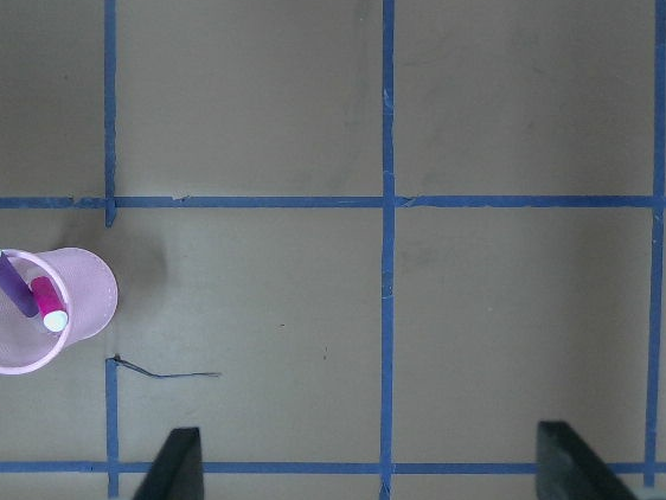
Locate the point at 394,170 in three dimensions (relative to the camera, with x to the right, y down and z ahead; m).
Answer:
(0.054, -0.071, 0.485)

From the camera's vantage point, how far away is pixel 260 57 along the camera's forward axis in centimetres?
47.8

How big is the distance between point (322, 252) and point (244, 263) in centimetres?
7.0

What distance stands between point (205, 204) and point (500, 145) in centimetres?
26.5

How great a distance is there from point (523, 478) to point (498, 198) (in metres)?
0.253

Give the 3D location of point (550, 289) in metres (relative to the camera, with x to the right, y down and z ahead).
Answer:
(0.193, 0.035, 0.493)

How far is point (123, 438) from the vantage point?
0.498 metres

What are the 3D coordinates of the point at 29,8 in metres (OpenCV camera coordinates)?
(-0.266, -0.211, 0.473)

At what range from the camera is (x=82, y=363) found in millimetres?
493

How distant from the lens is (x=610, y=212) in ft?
1.605

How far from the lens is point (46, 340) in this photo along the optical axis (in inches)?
18.23

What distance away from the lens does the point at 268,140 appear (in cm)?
48.3

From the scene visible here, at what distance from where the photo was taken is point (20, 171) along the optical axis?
48.2 centimetres

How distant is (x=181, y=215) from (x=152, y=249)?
0.041 m

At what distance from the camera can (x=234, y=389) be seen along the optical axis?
496 millimetres

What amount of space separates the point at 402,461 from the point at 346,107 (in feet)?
1.052

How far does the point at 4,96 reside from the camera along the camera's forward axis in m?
0.477

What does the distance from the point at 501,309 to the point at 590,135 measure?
6.76 inches
